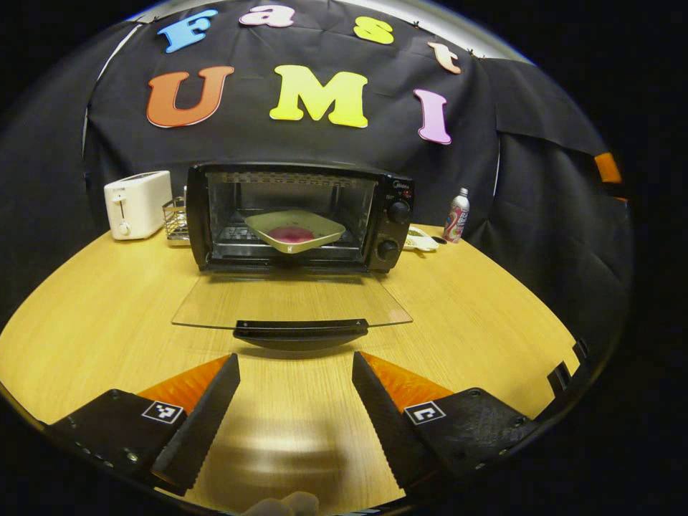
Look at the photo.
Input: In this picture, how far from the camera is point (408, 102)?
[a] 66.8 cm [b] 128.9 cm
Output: a
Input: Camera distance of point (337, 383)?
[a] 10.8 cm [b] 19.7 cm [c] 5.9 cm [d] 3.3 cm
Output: b
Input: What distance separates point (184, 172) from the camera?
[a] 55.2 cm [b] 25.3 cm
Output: a
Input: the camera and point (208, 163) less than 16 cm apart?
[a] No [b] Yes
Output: a
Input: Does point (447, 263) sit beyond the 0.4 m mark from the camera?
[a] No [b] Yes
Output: b
